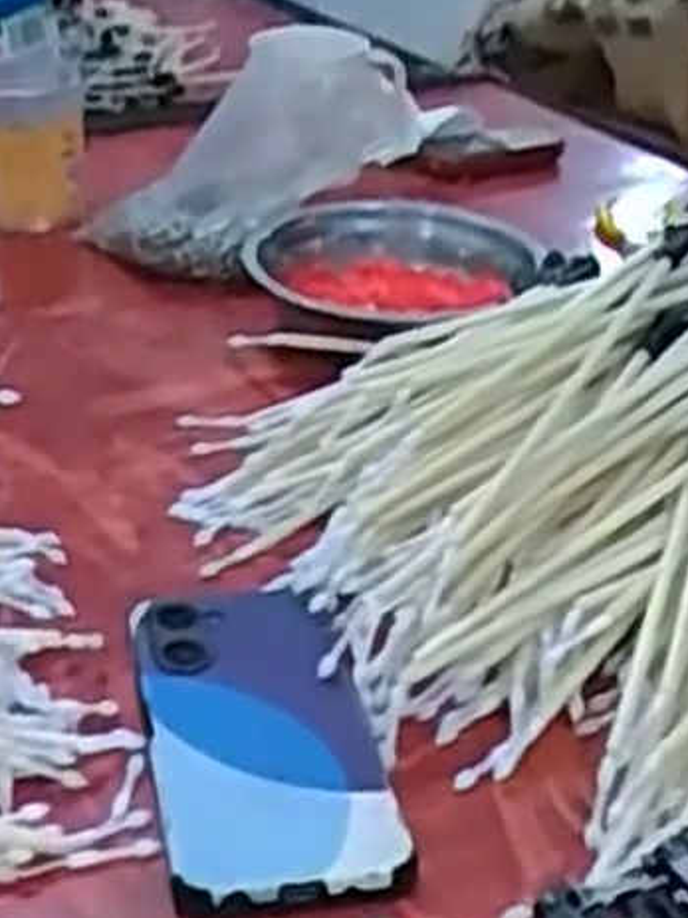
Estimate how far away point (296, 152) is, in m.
0.988
